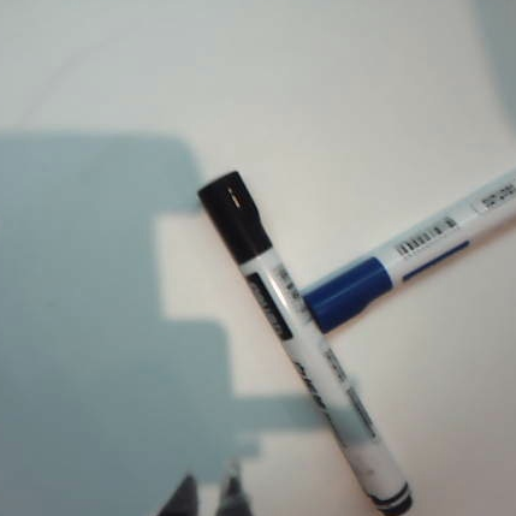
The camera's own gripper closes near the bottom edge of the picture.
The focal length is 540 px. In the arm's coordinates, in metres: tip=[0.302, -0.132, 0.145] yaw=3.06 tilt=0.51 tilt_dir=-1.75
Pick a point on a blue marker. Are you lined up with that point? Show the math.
Blue marker: pixel (340, 296)
Where the gripper would land: (222, 376)
Error right in the image ≈ 0.043 m
Error up in the image ≈ 0.032 m
Image right, in the arm's axes = (cos(yaw), sin(yaw)) = (cos(3.06), sin(3.06)) = (-0.997, 0.082)
Image up, in the arm's axes = (-sin(yaw), cos(yaw)) = (-0.082, -0.997)
Move = error right * image right + error up * image up = 0.043 * (-0.997, 0.082) + 0.032 * (-0.082, -0.997) = (-0.045, -0.028) m
Target = tip + move = (0.302, -0.132) + (-0.045, -0.028) = (0.257, -0.160) m
Length of the move = sqrt((-0.045)^2 + (-0.028)^2) = 0.053 m
Lined up (within 0.02 m)? 0.053 >= 0.02, so no
